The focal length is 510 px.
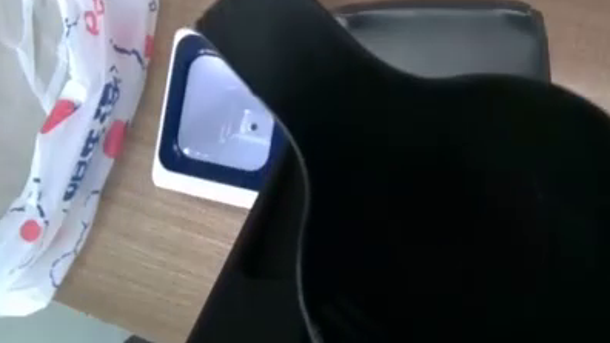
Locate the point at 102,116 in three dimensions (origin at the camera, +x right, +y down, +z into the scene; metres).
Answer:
(-0.147, -0.041, 0.383)

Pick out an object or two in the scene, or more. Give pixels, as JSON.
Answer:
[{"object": "black container", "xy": [489, 259]}]

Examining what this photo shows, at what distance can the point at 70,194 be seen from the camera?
388 millimetres

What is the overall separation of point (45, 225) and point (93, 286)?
0.06m

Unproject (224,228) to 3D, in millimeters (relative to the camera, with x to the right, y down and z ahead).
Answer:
(-55, 39, 361)

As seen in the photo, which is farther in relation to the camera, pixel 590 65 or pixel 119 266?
pixel 119 266

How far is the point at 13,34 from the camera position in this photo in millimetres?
423

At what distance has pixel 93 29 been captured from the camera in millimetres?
357

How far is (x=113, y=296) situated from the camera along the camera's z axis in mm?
378

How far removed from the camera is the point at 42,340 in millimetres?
1209

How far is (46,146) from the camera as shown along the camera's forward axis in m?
0.34

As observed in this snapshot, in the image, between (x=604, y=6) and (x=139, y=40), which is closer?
(x=604, y=6)

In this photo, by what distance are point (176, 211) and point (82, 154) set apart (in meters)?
0.08

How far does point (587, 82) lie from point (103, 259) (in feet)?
1.18

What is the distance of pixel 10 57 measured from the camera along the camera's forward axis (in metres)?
0.42

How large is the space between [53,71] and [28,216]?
0.403ft

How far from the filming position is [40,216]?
0.37m
